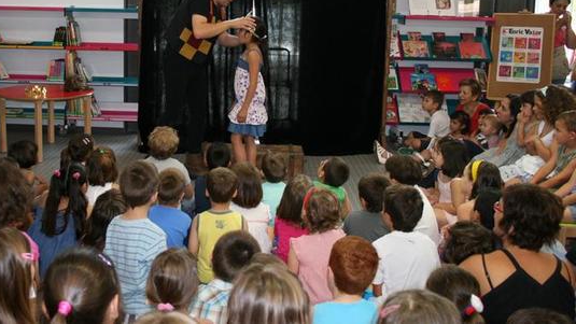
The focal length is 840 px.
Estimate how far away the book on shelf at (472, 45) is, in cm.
848.4
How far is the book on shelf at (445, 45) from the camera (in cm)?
848.4
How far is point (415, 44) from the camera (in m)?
8.492
